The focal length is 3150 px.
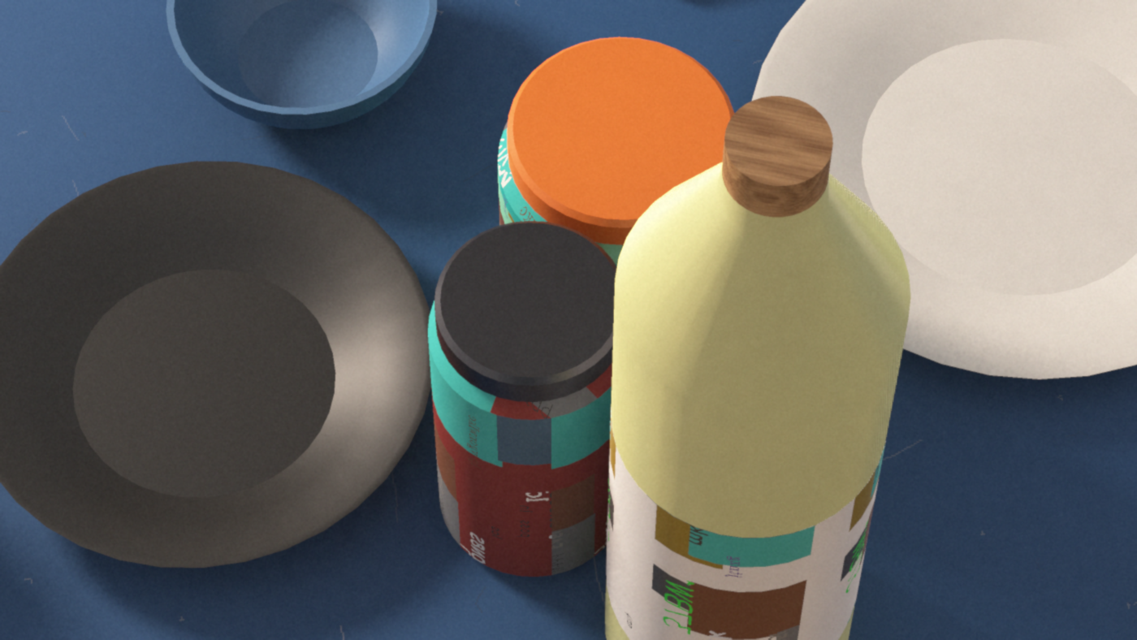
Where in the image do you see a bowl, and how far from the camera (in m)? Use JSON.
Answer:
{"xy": [300, 54], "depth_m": 1.259}

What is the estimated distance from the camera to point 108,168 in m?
1.236

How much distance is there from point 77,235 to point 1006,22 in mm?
379

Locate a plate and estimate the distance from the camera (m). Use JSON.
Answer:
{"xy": [206, 364], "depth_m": 1.186}

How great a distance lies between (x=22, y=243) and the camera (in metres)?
1.192

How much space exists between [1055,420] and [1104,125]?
0.134 meters

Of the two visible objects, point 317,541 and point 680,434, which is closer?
point 680,434

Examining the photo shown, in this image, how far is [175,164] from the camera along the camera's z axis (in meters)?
1.210

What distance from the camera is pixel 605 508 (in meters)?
1.118

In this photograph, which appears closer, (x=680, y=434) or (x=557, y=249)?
(x=680, y=434)

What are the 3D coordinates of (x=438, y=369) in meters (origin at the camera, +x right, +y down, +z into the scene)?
(-0.043, 0.017, 1.048)

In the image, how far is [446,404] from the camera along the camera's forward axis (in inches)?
41.73

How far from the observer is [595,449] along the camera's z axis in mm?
1072

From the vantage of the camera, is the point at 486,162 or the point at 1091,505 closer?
the point at 1091,505

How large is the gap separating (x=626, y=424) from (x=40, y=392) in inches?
11.65

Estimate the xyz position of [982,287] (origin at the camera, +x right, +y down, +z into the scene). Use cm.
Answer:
(15.8, -1.3, 120.5)

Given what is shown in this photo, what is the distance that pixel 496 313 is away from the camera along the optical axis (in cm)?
103.5

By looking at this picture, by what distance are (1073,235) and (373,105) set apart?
0.902 feet

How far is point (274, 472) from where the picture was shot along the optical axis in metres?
1.163
